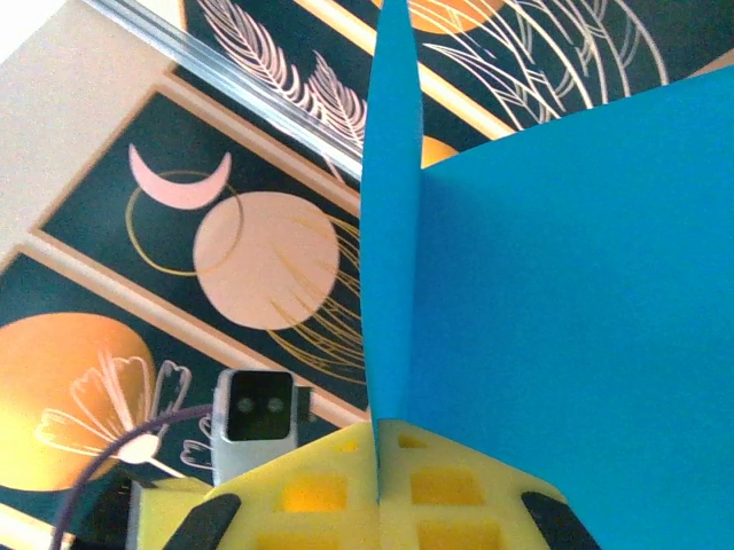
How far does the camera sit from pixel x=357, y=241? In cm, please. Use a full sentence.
From the viewpoint of this photo, pixel x=357, y=241 is 86.0 centimeters away.

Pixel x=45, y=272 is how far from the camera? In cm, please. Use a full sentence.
By my estimate, pixel x=45, y=272 is 69.6 centimeters from the camera.

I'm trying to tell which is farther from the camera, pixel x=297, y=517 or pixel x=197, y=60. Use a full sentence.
Between pixel x=297, y=517 and pixel x=197, y=60, the more distant from the lens is pixel x=197, y=60.

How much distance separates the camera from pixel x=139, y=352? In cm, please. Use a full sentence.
From the lens, pixel x=139, y=352 is about 70.7 centimeters away.

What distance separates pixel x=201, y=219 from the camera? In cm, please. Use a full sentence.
Pixel x=201, y=219 appears at a camera distance of 77.7 centimeters.

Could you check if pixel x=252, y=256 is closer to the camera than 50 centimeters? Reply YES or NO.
NO.

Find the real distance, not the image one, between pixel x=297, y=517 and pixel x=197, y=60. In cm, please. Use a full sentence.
Pixel x=297, y=517 and pixel x=197, y=60 are 90.5 centimeters apart.

